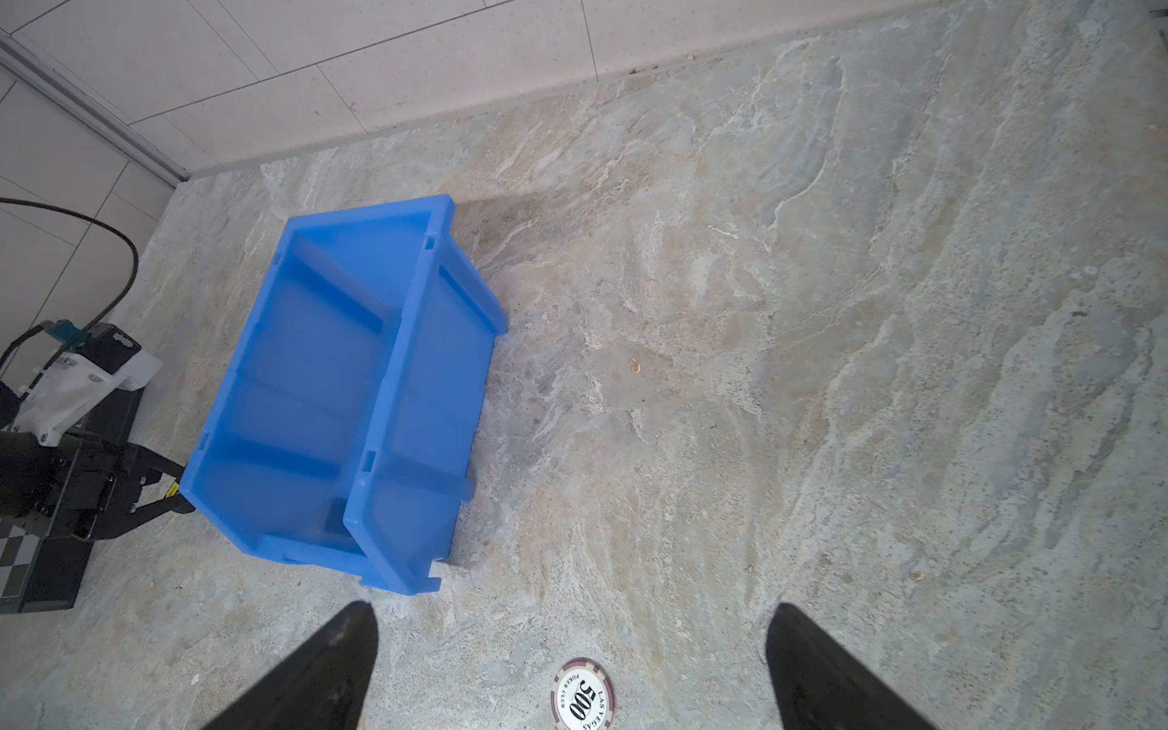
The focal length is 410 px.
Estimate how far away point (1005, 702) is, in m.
0.198
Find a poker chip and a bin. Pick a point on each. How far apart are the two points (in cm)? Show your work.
Poker chip: at (583, 694), depth ≈ 25.3 cm
Bin: at (392, 392), depth ≈ 23.9 cm
Difference in the image plane ≈ 20.7 cm
Depth difference = 25.3 - 23.9 = 1.4 cm
Total distance = sqrt(difference in the image plane^2 + depth difference^2) = sqrt(20.7^2 + 1.4^2) = 20.7 cm
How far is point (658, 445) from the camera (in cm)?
29.2
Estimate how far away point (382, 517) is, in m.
0.236
